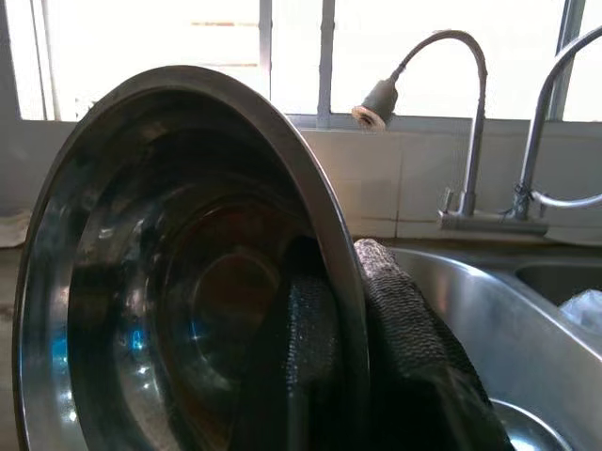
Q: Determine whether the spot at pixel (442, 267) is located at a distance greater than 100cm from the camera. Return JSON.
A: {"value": false}
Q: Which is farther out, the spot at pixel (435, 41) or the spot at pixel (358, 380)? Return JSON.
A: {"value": "spot at pixel (435, 41)"}
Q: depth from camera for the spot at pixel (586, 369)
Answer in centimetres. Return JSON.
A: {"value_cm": 37.3}
